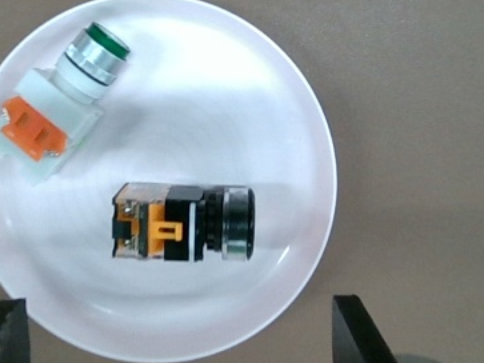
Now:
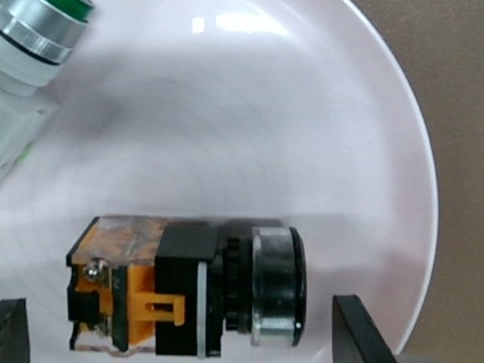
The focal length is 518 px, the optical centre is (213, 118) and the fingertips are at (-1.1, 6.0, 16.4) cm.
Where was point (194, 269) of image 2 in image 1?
[188, 206]
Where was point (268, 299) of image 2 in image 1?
[232, 229]
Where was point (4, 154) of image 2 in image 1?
[75, 138]
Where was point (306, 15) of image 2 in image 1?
[260, 59]
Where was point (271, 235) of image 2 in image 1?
[235, 191]
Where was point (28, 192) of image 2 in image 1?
[82, 168]
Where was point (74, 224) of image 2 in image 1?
[111, 188]
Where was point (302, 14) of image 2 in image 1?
[257, 58]
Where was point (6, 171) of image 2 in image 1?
[71, 152]
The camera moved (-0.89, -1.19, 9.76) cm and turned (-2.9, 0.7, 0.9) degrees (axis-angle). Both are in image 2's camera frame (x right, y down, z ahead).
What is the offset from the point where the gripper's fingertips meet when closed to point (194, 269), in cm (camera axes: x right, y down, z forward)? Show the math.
In image 1: (188, 206)
Lens distortion: small
Corrected for the turn = (188, 206) rotated by (2.9, -0.7, -0.9) degrees = (183, 180)
Shift in y = 180 - 269 = -89 px
Pixels from centre = 180 - 118 = 62 px
Depth = (focal length · move down - pixels from centre · move ahead) / shift = (518 · (-1.19) - 62 · 9.76) / (-89) = (-616.42 - 605.12) / (-89) = -1221.54 / (-89) = 13.7 cm
Right of the camera = (x - centre x) · depth / focal length = (194 - 213) · 13.7 / 518 = -0.5 cm
Down from the camera = (y - centre y) · depth / focal length = (269 - 118) · 13.7 / 518 = 4.0 cm
Offset = (right, down, depth) - fingertips = (-0.5, 4.0, 13.7) - (-1.1, 6.0, 16.4) = (0.6, -2.0, -2.7) cm
Is that point where the fingertips would close? no
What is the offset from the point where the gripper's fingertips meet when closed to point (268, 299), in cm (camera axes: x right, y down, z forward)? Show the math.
In image 1: (232, 229)
Lens distortion: small
Corrected for the turn = (232, 229) rotated by (2.9, -0.7, -0.9) degrees = (227, 202)
Shift in y = 202 - 299 = -97 px
Pixels from centre = 202 - 118 = 84 px
Depth = (focal length · move down - pixels from centre · move ahead) / shift = (518 · (-1.19) - 84 · 9.76) / (-97) = (-616.42 - 819.84) / (-97) = -1436.26 / (-97) = 14.8 cm
Right of the camera = (x - centre x) · depth / focal length = (268 - 213) · 14.8 / 518 = 1.6 cm
Down from the camera = (y - centre y) · depth / focal length = (299 - 118) · 14.8 / 518 = 5.2 cm
Offset = (right, down, depth) - fingertips = (1.6, 5.2, 14.8) - (-1.1, 6.0, 16.4) = (2.7, -0.8, -1.6) cm
Is that point where the fingertips would close? maybe
